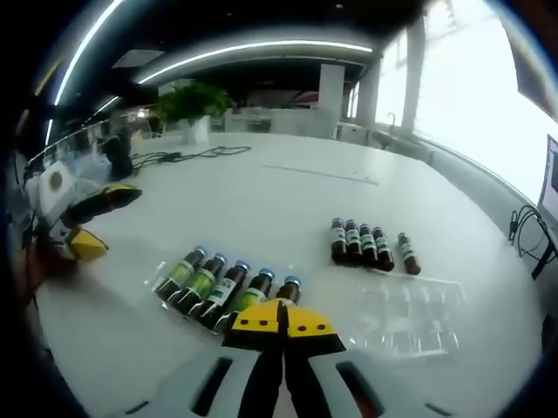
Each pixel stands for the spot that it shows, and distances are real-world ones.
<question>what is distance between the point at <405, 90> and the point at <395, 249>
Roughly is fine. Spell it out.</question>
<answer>Two thousand six hundred fifty-six millimetres.</answer>
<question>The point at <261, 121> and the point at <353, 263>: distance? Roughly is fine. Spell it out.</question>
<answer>Three thousand nine hundred nineteen millimetres.</answer>
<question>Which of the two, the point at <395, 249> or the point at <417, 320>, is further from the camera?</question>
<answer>The point at <395, 249>.</answer>
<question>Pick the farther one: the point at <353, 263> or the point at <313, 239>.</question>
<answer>The point at <313, 239>.</answer>
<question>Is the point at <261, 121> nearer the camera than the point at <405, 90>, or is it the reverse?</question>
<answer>The point at <405, 90>.</answer>
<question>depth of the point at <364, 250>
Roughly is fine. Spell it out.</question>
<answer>One hundred ninety millimetres.</answer>
